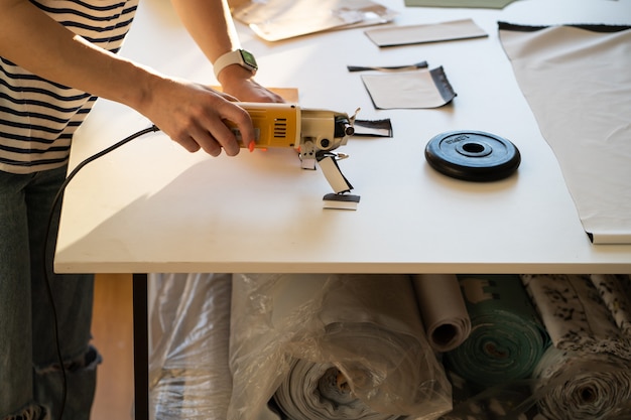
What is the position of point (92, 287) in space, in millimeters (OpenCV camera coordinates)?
(-477, 166, 1643)

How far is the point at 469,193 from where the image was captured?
4.06ft

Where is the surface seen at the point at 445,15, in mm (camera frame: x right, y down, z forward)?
(310, -465, 1841)

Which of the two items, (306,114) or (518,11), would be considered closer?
(306,114)

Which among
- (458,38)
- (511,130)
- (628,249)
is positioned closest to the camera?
(628,249)

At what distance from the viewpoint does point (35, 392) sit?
5.24 ft

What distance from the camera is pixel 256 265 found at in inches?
42.5

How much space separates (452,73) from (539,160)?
0.35 meters

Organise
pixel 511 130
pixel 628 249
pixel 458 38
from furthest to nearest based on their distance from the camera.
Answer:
pixel 458 38 → pixel 511 130 → pixel 628 249

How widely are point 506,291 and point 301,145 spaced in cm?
56

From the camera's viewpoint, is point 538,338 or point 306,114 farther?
point 538,338

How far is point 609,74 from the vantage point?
1.58m

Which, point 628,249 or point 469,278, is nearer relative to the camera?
point 628,249

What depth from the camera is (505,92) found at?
1520mm

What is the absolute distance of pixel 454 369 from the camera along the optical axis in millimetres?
1554

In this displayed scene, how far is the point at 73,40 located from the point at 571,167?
2.72 ft

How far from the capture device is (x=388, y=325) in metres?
1.38

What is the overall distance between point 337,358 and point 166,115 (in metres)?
0.51

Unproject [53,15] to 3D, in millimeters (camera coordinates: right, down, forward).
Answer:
(-410, -305, 1207)

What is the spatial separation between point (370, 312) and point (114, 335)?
1177 mm

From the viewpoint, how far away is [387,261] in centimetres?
109

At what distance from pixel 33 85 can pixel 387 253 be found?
0.62 metres

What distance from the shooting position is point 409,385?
1366 mm
